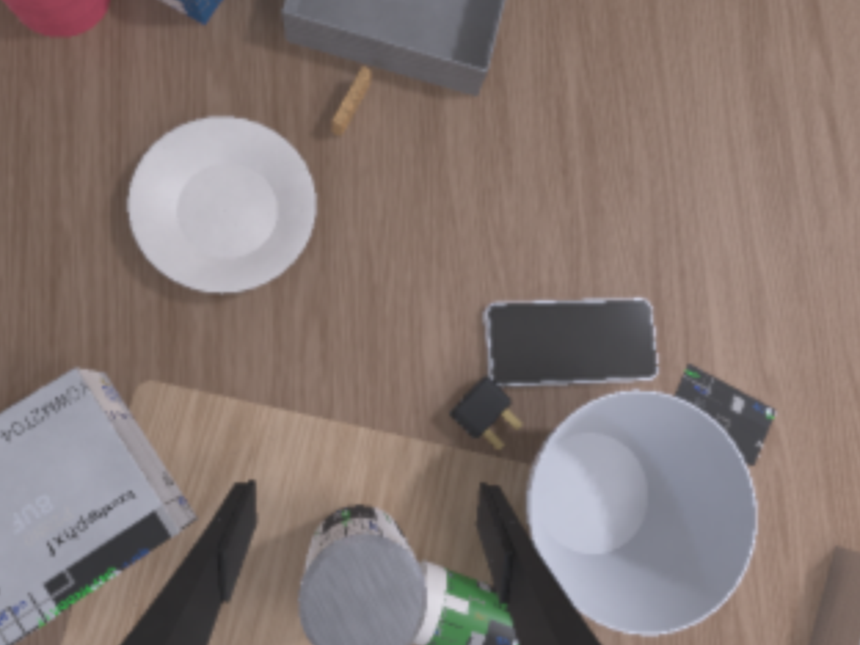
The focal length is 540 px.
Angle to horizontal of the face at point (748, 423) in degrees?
~0 deg
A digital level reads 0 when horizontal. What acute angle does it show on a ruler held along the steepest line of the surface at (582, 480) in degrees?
~0 deg
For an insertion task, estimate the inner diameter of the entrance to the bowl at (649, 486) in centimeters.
~15.3 cm
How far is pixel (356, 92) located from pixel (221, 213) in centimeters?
~14.7 cm
